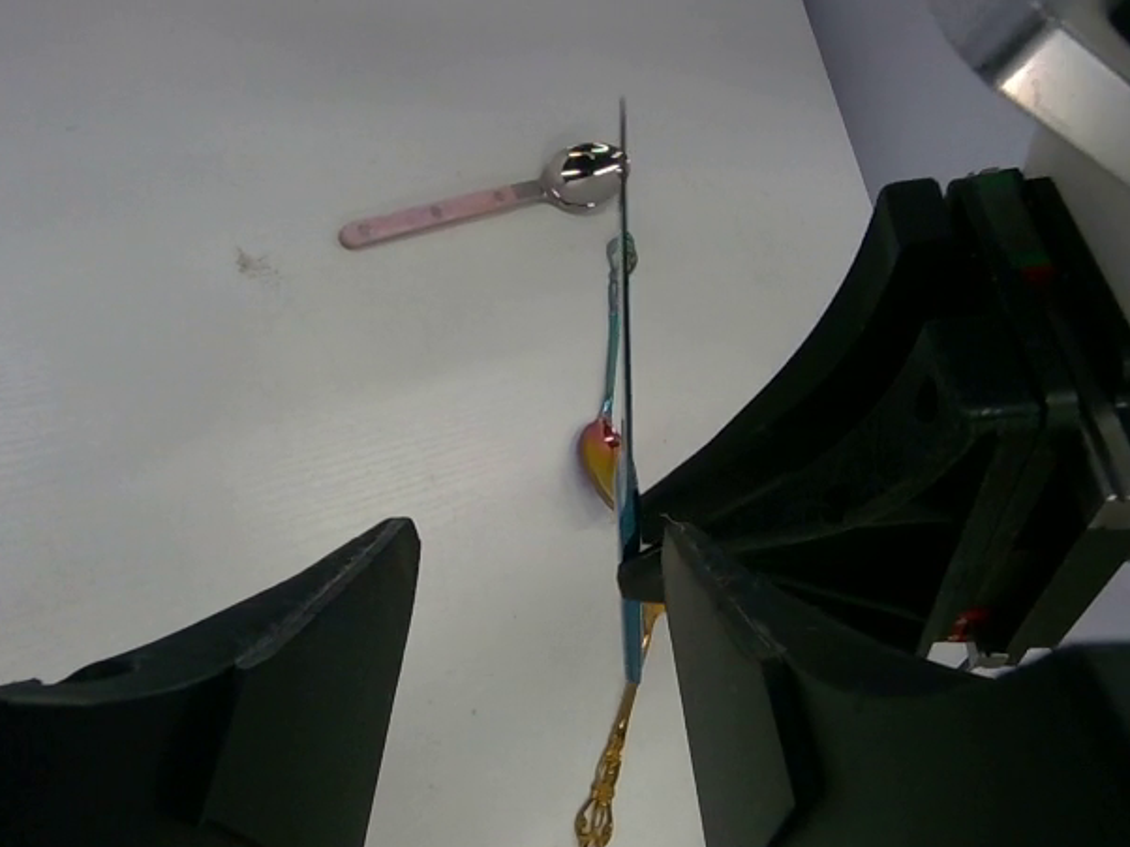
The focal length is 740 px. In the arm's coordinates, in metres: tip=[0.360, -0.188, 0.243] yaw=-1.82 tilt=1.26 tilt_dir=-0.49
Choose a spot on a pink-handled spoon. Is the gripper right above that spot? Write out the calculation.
Pink-handled spoon: at (468, 200)
Going straight down, the gripper lands at: (246, 608)
Gap right in the picture ≈ 0.088 m
Gap up in the picture ≈ 0.237 m
Picture right, in the arm's axes = (cos(yaw), sin(yaw)) = (cos(-1.82), sin(-1.82)) = (-0.247, -0.969)
Picture up, in the arm's axes = (-sin(yaw), cos(yaw)) = (0.969, -0.247)
Move = gap right · picture right + gap up · picture up = 0.088 · (-0.247, -0.969) + 0.237 · (0.969, -0.247) = (0.208, -0.144) m
Target = tip + move = (0.360, -0.188) + (0.208, -0.144) = (0.568, -0.332) m
Length of the move = √(0.208² + (-0.144)²) = 0.253 m
Lined up (within 0.02 m)? 0.253 ≥ 0.02, so no
